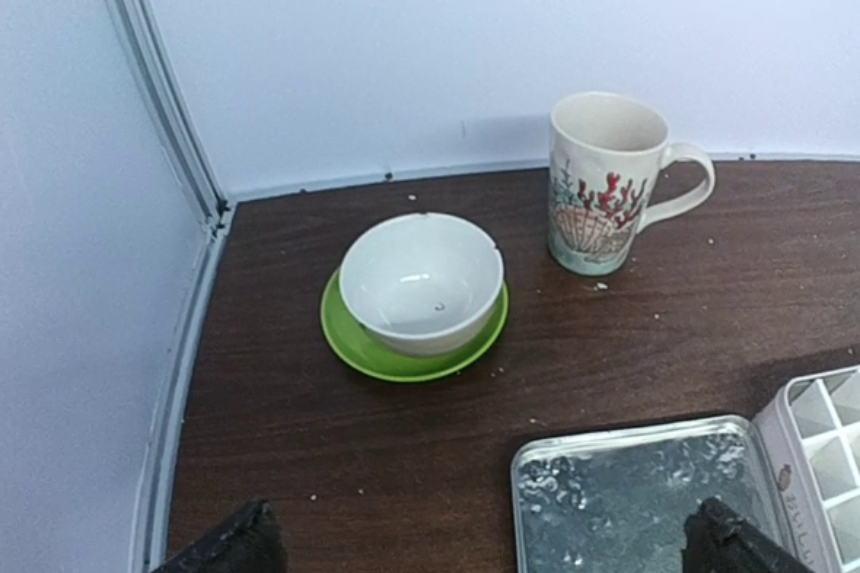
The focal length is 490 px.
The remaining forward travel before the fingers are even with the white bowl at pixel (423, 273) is 299 millimeters.
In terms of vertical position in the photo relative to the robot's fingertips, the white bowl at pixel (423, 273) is further up.
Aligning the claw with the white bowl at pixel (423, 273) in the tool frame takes 49 millimeters left and 71 millimeters down.
